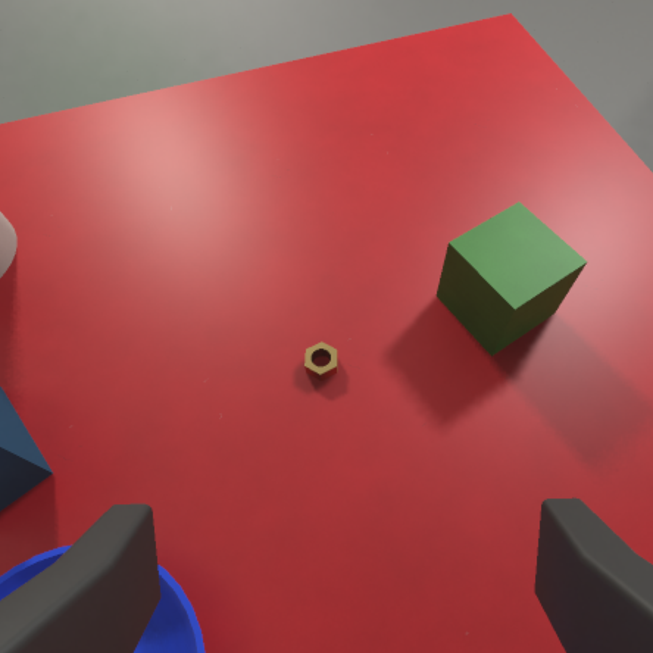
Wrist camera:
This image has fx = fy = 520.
What's the camera depth reading for the cube at (506, 277)? No need to be exact. Tell me briefly.
Somewhere near 28 cm.

Say the depth of point (464, 624). No need to be exact. Tell me briefly.
25 cm.

How far does the nut at (318, 352) lie from the point of view of this shot? No need to be exact. Tell me briefly.
Depth: 32 cm.

Between point (146, 165) and point (200, 41), which is further from where the shot was taken? Answer in a sentence.
Point (200, 41) sits farther back.

